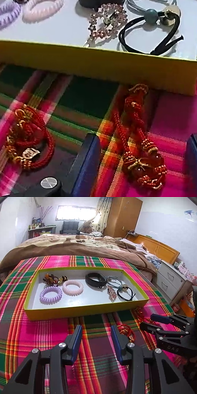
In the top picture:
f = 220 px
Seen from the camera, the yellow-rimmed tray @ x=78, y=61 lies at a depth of one hundred fifty-one millimetres.
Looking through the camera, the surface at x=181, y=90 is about one hundred thirty-seven millimetres away.
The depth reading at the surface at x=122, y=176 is one hundred twenty millimetres.
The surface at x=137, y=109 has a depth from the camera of one hundred thirty-eight millimetres.
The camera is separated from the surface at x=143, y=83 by one hundred forty-five millimetres.
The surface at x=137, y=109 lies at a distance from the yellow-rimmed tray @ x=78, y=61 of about fifty-one millimetres.
